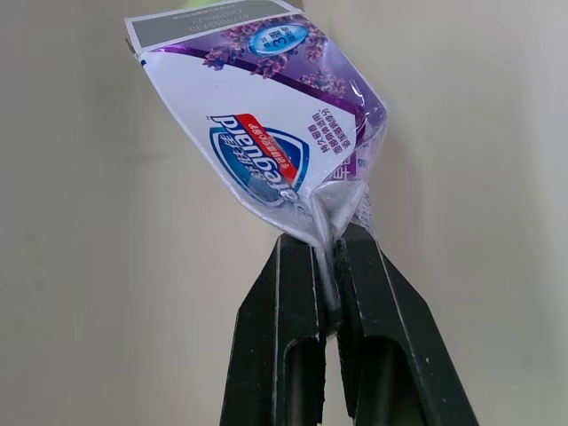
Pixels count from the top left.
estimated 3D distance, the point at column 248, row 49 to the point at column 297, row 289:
92 mm
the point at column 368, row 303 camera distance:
63 mm
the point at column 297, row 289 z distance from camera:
66 mm
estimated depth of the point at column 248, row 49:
121 mm
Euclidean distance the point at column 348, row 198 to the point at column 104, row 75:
122 mm
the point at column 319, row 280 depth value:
72 mm
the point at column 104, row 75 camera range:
149 mm
